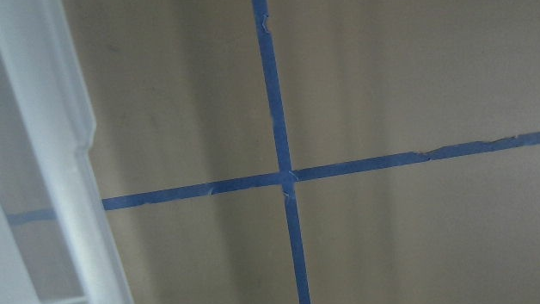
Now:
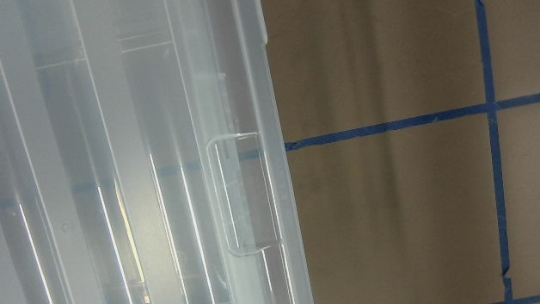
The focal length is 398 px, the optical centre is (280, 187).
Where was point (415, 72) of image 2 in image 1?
[176, 127]
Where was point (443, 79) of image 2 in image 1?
[217, 138]
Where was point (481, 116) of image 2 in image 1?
[276, 187]
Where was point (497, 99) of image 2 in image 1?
[293, 168]
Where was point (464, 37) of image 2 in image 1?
[243, 80]
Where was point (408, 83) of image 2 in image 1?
[167, 141]
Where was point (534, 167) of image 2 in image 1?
[346, 253]
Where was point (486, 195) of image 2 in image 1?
[284, 284]
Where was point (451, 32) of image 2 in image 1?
[223, 72]
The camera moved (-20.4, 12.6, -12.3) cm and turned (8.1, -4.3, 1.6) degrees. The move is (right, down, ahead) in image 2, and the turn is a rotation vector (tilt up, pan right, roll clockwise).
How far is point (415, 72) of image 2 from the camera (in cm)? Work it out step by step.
Match in image 1: (176, 127)
Lens distortion: small
Corrected for the turn = (176, 127) rotated by (-8.1, 4.3, -1.6) degrees = (208, 187)
Disparity in x = 208 - 415 = -207 px
Pixels from centre = 208 - 280 = -72 px
Depth = (focal length * move right - pixels from centre * move ahead) / disparity = (398 * (-20.4) - (-72) * (-12.3)) / (-207) = (-8119.2 - 885.6) / (-207) = -9004.8 / (-207) = 43.5 cm
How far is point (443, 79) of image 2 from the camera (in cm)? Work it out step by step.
Match in image 1: (217, 138)
Lens distortion: small
Corrected for the turn = (217, 138) rotated by (-8.1, 4.3, -1.6) degrees = (247, 196)
Disparity in x = 247 - 443 = -196 px
Pixels from centre = 247 - 280 = -33 px
Depth = (focal length * move right - pixels from centre * move ahead) / disparity = (398 * (-20.4) - (-33) * (-12.3)) / (-196) = (-8119.2 - 405.9) / (-196) = -8525.1 / (-196) = 43.5 cm
